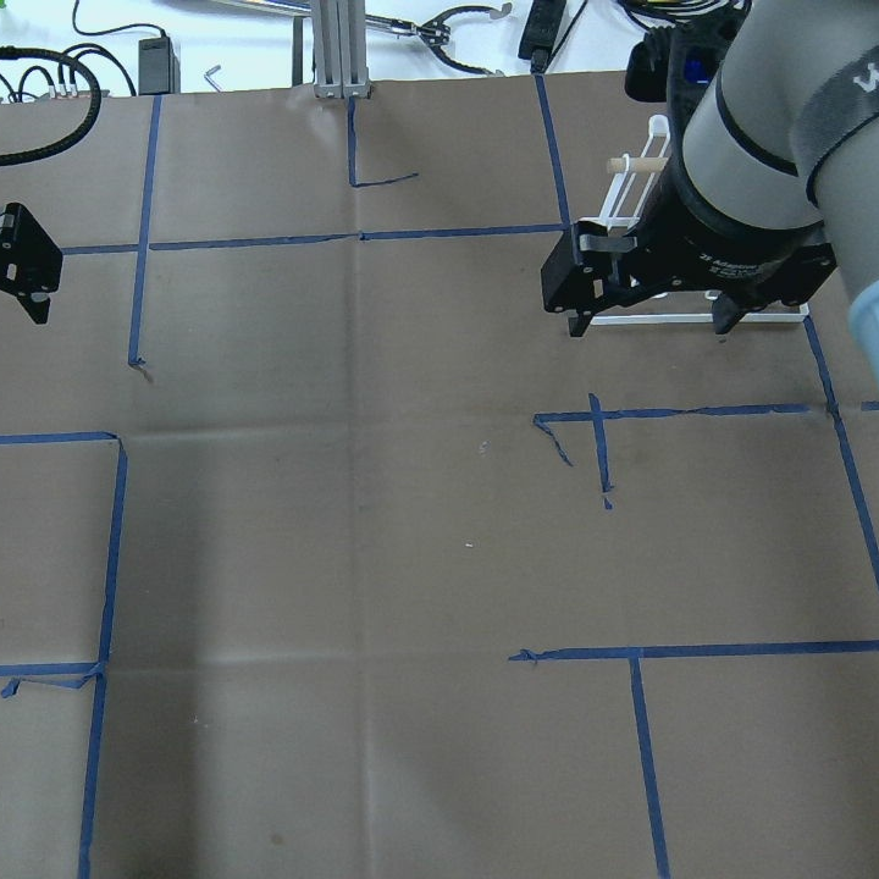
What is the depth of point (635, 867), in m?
0.70
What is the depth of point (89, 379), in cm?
92.7
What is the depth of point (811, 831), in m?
0.71
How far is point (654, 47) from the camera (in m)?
0.42
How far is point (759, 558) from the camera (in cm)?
80.3
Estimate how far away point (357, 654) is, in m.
0.79
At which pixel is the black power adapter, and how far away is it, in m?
(159, 68), 1.203 m
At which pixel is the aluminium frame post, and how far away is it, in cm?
(342, 71), 103.2 cm
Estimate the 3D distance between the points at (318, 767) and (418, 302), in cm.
49.3
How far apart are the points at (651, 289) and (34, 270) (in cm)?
36.4
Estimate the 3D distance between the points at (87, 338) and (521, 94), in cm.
60.6
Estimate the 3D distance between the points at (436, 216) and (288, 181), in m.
0.18
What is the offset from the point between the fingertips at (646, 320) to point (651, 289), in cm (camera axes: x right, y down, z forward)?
-2.6, -0.6, -8.0
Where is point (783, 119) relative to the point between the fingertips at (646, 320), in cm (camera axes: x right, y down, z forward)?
-3.5, -4.1, -23.5
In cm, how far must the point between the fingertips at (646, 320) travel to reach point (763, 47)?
25.5
